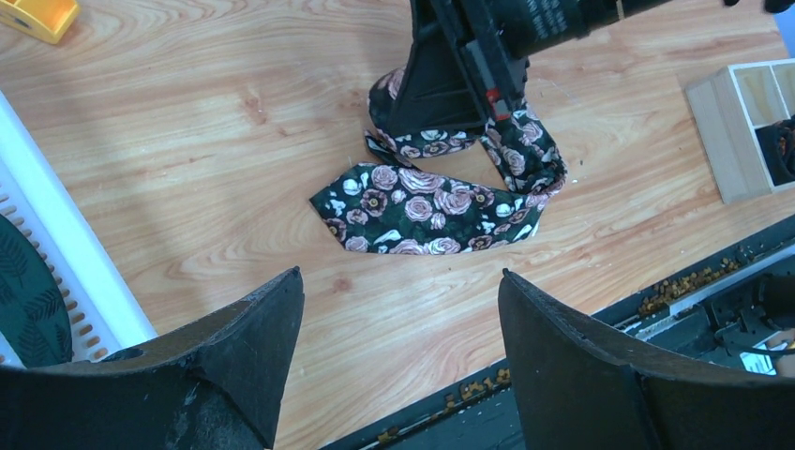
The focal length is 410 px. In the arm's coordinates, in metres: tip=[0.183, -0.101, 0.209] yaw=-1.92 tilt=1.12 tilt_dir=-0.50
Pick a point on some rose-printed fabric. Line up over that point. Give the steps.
Rose-printed fabric: at (396, 210)
Where the gripper would land: (330, 296)
Gap right in the image ~ 0.051 m
Gap up in the image ~ 0.074 m
Image right, in the arm's axes = (cos(yaw), sin(yaw)) = (cos(-1.92), sin(-1.92)) = (-0.342, -0.940)
Image up, in the arm's axes = (-sin(yaw), cos(yaw)) = (0.940, -0.342)
Move = gap right * image right + gap up * image up = 0.051 * (-0.342, -0.940) + 0.074 * (0.940, -0.342) = (0.052, -0.073) m
Goal = tip + move = (0.183, -0.101) + (0.052, -0.073) = (0.235, -0.174) m
Length of the move = sqrt(0.052**2 + (-0.073)**2) = 0.090 m
Lined up before the move (within 0.02 m)? 0.090 >= 0.02, so no
